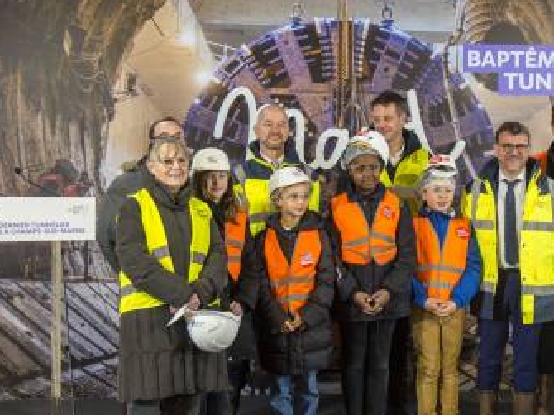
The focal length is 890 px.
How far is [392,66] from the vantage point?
5561 millimetres

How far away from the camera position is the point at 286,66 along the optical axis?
18.3ft

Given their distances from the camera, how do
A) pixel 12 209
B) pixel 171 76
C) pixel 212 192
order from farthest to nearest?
pixel 171 76 > pixel 212 192 > pixel 12 209

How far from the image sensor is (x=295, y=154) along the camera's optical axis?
4.99 meters

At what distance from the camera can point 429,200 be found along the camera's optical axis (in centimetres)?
422

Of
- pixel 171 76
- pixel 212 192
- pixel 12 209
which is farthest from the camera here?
pixel 171 76

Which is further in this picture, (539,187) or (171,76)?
(171,76)

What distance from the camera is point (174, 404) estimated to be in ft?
11.2

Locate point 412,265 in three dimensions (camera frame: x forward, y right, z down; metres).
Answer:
(4.06, 0.62, 0.27)

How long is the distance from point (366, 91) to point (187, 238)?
251cm

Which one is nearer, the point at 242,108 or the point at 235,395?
the point at 235,395

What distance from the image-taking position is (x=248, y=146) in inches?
217

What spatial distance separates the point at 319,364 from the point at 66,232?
49.9 inches

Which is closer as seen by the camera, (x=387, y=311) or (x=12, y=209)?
(x=12, y=209)

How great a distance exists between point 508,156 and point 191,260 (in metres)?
1.76

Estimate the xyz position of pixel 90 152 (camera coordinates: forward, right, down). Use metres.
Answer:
(5.52, -1.13, -0.33)

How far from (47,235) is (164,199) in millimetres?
431

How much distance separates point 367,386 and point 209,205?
1.13 m

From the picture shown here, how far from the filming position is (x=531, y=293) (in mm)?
4161

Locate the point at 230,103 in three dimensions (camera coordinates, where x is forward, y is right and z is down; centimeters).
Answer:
(556, -28, -64)

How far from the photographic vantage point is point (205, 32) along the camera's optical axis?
18.3 ft

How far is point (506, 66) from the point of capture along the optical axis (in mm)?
5553

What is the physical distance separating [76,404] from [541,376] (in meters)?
2.74
